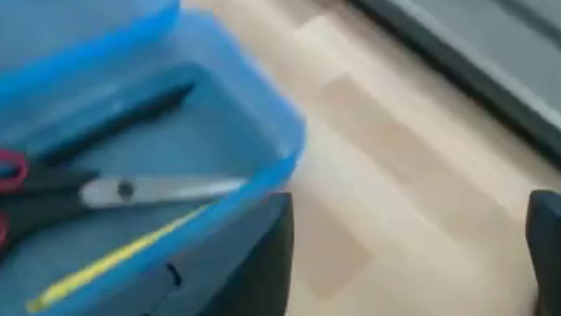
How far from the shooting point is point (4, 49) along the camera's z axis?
0.41 m

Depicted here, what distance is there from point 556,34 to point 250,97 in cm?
169.9

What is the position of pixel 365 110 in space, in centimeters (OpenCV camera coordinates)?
(6.2, -3.4, 38.8)

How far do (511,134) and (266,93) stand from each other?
17.8 cm

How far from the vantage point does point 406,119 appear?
1.265ft

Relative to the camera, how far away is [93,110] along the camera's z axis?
37.8 centimetres

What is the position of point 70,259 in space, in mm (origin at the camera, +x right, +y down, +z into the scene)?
(-112, 55, 326)

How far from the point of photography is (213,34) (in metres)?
0.38

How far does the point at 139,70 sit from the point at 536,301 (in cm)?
30.1

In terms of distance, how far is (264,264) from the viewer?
0.276 feet

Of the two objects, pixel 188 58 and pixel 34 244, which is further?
pixel 188 58

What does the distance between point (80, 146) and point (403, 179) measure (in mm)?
203

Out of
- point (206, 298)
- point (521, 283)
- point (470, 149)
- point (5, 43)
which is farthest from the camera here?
point (5, 43)

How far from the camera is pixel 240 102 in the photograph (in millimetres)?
384

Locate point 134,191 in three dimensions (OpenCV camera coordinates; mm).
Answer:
(-83, 19, 342)

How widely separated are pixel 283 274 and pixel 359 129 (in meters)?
0.29

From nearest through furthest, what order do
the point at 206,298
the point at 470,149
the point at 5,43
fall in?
the point at 206,298 < the point at 470,149 < the point at 5,43

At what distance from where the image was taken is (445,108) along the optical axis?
39.1 cm

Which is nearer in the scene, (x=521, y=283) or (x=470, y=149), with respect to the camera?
(x=521, y=283)

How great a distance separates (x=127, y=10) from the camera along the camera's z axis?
43.0 cm

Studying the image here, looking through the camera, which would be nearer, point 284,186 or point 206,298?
point 206,298

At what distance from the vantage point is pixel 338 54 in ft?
1.36

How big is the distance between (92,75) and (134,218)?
0.356ft
